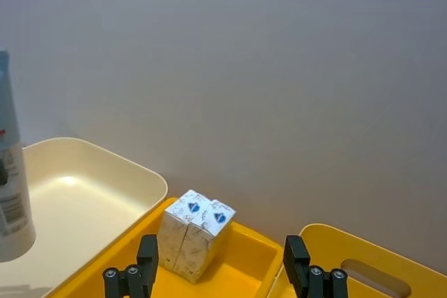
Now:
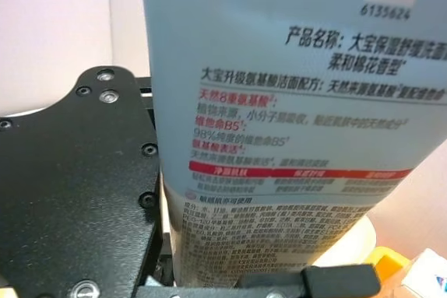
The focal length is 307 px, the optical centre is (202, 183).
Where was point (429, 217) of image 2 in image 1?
[196, 170]
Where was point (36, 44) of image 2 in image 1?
out of view
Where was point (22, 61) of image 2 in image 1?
out of view
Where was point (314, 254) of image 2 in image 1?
[12, 167]
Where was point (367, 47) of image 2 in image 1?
out of view
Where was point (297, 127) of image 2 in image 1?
out of view
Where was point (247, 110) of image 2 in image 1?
out of view
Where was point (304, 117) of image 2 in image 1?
out of view
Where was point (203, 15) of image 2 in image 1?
out of view
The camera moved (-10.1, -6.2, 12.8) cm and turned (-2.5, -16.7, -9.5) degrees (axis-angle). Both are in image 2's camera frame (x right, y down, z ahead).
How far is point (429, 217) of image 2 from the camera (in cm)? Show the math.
Same point in image 1: (196, 170)
Lens distortion: small
Without the rotation = (196, 170) rotated by (2.5, 16.7, 9.5) degrees = (291, 163)
Disparity in x = 291 - 429 = -138 px
Pixels from centre = 291 - 202 = 89 px
Depth = (focal length * move right - pixels from centre * move ahead) / disparity = (307 * (-10.1) - 89 * 12.8) / (-138) = (-3100.7 - 1139.2) / (-138) = -4239.9 / (-138) = 30.7 cm
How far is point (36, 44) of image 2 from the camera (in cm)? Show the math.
Same point in image 1: out of view, so can't triangulate
Depth ≈ 50.3 cm
